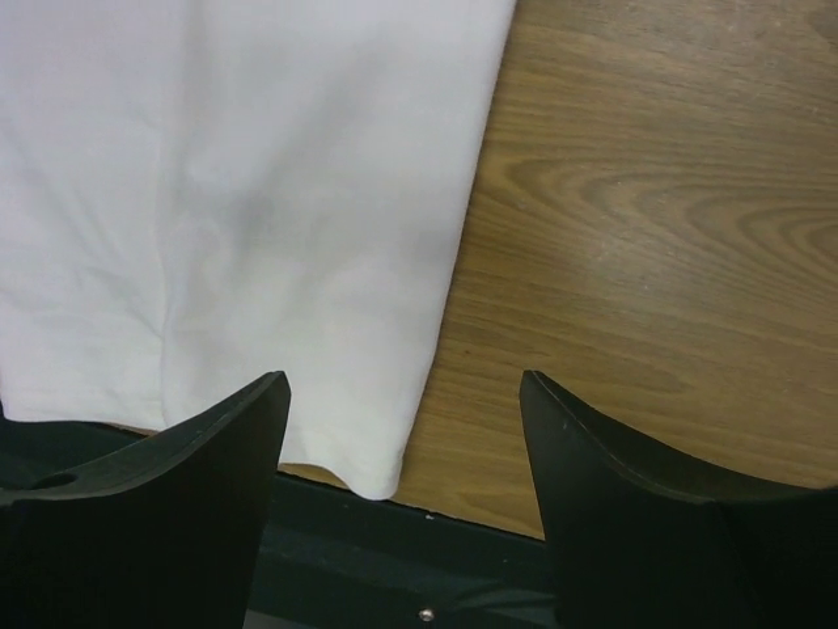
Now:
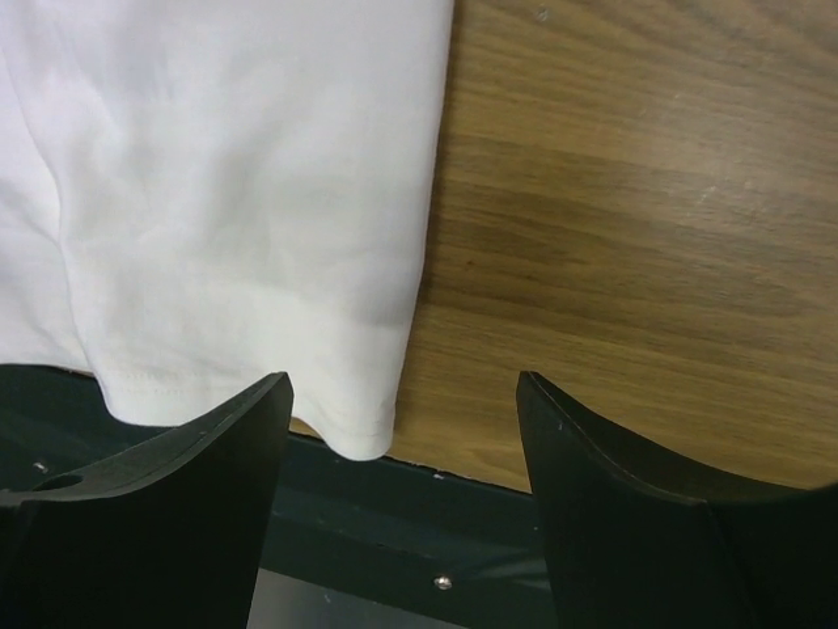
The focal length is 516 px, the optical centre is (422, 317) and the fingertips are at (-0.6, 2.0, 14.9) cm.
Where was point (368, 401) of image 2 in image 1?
[386, 449]
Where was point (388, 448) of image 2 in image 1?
[395, 491]
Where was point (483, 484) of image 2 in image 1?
[466, 522]
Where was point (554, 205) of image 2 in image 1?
[526, 316]
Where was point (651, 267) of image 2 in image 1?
[588, 359]
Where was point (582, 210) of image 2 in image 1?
[544, 320]
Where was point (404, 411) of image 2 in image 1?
[408, 462]
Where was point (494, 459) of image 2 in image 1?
[475, 501]
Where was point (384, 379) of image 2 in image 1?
[399, 430]
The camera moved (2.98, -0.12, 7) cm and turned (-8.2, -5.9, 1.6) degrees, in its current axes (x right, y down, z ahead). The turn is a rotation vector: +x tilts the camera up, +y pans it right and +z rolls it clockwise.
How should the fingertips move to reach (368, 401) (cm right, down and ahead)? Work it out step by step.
Match in image 1: (386, 449)
Lens distortion: small
Without the rotation = (386, 449) rotated by (8.2, 5.9, -1.6) degrees = (442, 373)
Disparity in x = 442 - 368 = 74 px
Pixels from centre = 442 - 422 = 20 px
Depth = (focal length * move right - pixels from centre * move ahead) / disparity = (516 * 2.98 - 20 * 7) / 74 = (1537.68 - 140) / 74 = 1397.68 / 74 = 18.9 cm
Right of the camera = (x - centre x) * depth / focal length = (368 - 422) * 18.9 / 516 = -2.0 cm
Down from the camera = (y - centre y) * depth / focal length = (401 - 317) * 18.9 / 516 = 3.1 cm
Offset = (right, down, depth) - fingertips = (-2.0, 3.1, 18.9) - (-0.6, 2.0, 14.9) = (-1.4, 1.1, 4.0) cm
If I closed now, would that point be between the fingertips? no
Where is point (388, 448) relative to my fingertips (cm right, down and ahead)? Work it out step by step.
Match in image 1: (395, 491)
Lens distortion: small
Without the rotation = (395, 491) rotated by (8.2, 5.9, -1.6) degrees = (452, 412)
Disparity in x = 452 - 388 = 64 px
Pixels from centre = 452 - 422 = 30 px
Depth = (focal length * move right - pixels from centre * move ahead) / disparity = (516 * 2.98 - 30 * 7) / 64 = (1537.68 - 210) / 64 = 1327.68 / 64 = 20.7 cm
Right of the camera = (x - centre x) * depth / focal length = (388 - 422) * 20.7 / 516 = -1.4 cm
Down from the camera = (y - centre y) * depth / focal length = (448 - 317) * 20.7 / 516 = 5.3 cm
Offset = (right, down, depth) - fingertips = (-1.4, 5.3, 20.7) - (-0.6, 2.0, 14.9) = (-0.8, 3.3, 5.8) cm
If I closed now, would that point be between the fingertips? no
